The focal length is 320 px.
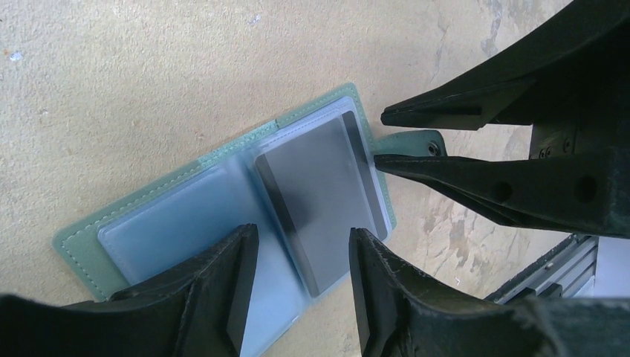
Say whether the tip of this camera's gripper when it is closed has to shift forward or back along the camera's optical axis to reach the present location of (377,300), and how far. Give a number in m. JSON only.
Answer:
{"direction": "back", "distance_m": 0.053}

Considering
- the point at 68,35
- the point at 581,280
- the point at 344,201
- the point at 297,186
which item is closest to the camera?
the point at 68,35

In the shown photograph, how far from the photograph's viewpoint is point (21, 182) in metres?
0.108

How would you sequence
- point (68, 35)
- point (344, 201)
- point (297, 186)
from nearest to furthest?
point (68, 35) → point (297, 186) → point (344, 201)

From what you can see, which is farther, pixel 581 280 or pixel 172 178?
pixel 581 280

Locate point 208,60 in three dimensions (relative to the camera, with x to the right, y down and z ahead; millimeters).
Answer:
(-49, -53, 141)

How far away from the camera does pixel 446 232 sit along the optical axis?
275 millimetres

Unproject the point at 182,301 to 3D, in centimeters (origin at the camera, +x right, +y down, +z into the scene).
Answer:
(-3.1, 2.7, 7.1)

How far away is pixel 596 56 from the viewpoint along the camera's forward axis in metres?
0.101

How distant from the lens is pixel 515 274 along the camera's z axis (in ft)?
1.250

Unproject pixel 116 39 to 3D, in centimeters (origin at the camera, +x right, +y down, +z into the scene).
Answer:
(-7.7, -5.3, 12.0)

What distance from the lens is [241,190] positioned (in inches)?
5.87

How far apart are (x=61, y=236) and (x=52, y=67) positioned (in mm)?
59

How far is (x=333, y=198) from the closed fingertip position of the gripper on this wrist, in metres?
0.035

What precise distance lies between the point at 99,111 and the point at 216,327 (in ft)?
0.296

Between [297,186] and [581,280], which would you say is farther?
[581,280]

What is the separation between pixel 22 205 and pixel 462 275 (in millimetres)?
315

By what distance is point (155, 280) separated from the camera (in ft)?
0.277

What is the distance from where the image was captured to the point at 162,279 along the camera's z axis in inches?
3.33

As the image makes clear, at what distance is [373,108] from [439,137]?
0.156 ft

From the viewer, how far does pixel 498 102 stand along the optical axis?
0.452 ft

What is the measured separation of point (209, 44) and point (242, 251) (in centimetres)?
9.1

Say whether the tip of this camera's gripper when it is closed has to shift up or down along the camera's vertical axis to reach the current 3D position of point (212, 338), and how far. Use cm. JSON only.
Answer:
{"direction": "down", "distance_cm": 2.1}

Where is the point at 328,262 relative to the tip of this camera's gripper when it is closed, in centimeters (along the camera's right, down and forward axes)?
(1.2, 2.1, 3.0)

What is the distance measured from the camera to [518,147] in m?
0.345

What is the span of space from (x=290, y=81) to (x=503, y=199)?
113 mm
